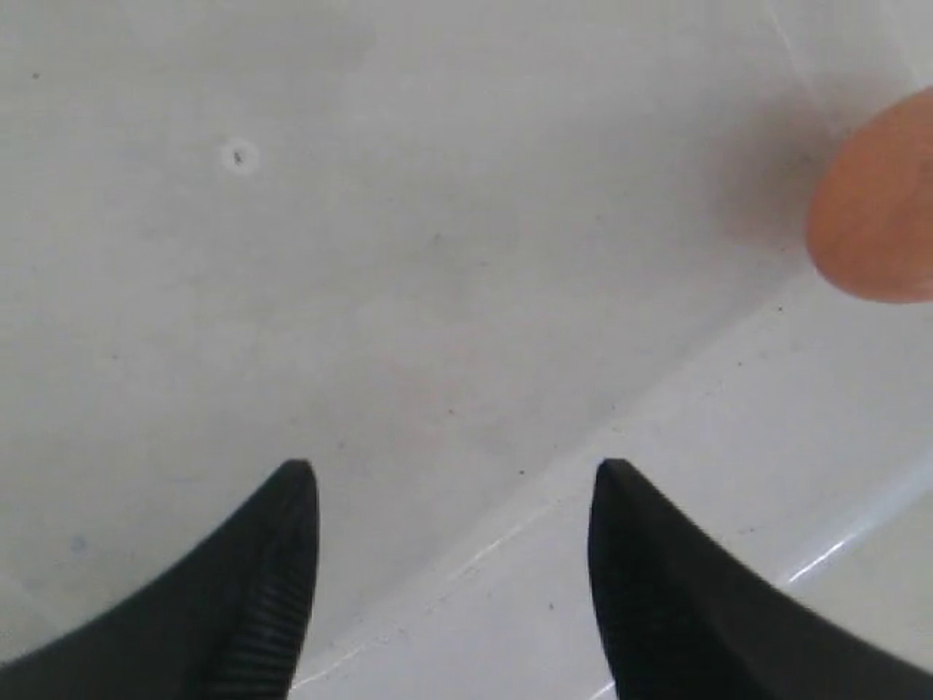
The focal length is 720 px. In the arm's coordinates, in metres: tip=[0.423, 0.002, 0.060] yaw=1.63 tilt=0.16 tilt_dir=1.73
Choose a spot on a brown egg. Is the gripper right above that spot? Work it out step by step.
Brown egg: pixel (869, 236)
Where the gripper would land: (419, 362)
Offset right in the picture: about 0.088 m
Offset up in the picture: about 0.039 m
Picture right, in the arm's axes = (cos(yaw), sin(yaw)) = (cos(1.63), sin(1.63)) = (-0.059, 0.998)
Picture up, in the arm's axes = (-sin(yaw), cos(yaw)) = (-0.998, -0.059)
Move = offset right * picture right + offset up * picture up = 0.088 * (-0.059, 0.998) + 0.039 * (-0.998, -0.059) = (-0.044, 0.086) m
New position = tip + move = (0.423, 0.002) + (-0.044, 0.086) = (0.379, 0.088) m
Length of the move = sqrt((-0.044)^2 + 0.086^2) = 0.097 m
Lined up (within 0.02 m)? 0.097 >= 0.02, so no
